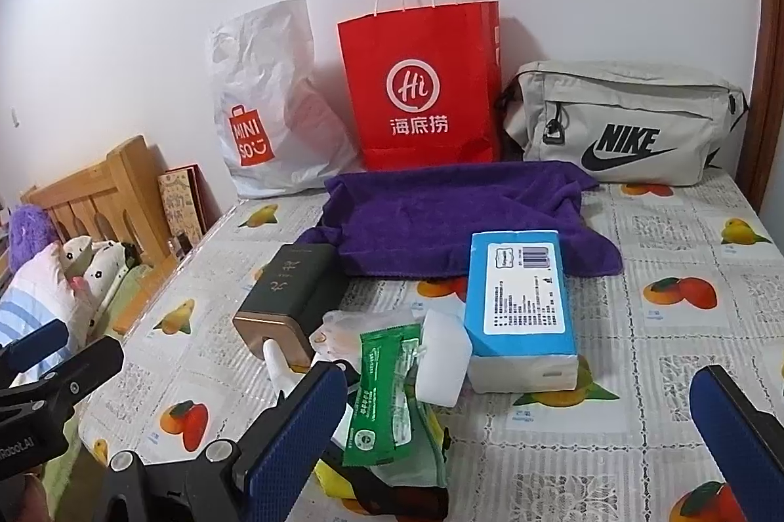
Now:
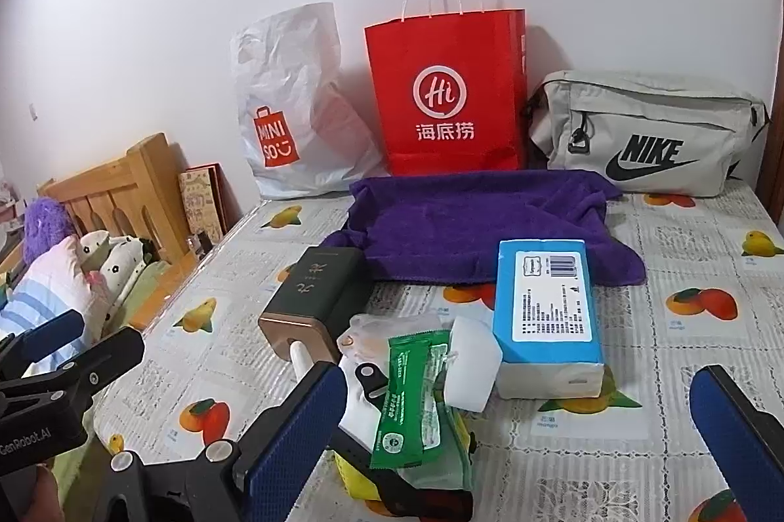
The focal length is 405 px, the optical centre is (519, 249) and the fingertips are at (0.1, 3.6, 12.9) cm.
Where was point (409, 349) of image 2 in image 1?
[380, 345]
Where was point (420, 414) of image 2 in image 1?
[391, 410]
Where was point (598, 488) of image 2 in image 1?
[575, 482]
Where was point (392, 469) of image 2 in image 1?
[364, 467]
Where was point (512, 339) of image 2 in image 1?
[483, 332]
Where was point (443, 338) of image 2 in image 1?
[415, 333]
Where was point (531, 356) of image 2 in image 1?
[503, 349]
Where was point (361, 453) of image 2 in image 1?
[334, 450]
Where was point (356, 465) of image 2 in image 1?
[330, 463]
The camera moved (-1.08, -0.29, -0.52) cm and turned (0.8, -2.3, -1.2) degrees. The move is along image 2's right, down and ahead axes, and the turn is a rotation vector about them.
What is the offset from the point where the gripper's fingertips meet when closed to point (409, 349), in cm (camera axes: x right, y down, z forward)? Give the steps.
Match in image 1: (380, 345)
Lens distortion: too large to triangulate
Estimated depth ≈ 31.7 cm
Right of the camera ≈ -9.1 cm
Down from the camera ≈ 8.2 cm
From the fingertips = (right, down, depth) - fingertips = (-9.1, 8.2, 31.7) - (0.1, 3.6, 12.9) = (-9.2, 4.6, 18.8) cm
Is that point where the fingertips would close? no
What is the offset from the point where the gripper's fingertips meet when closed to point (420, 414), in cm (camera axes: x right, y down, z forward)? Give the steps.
Match in image 1: (391, 410)
Lens distortion: too large to triangulate
Estimated depth ≈ 26.2 cm
Right of the camera ≈ -6.9 cm
Down from the camera ≈ 11.6 cm
From the fingertips = (right, down, depth) - fingertips = (-6.9, 11.6, 26.2) - (0.1, 3.6, 12.9) = (-7.0, 8.0, 13.3) cm
Is that point where the fingertips would close? no
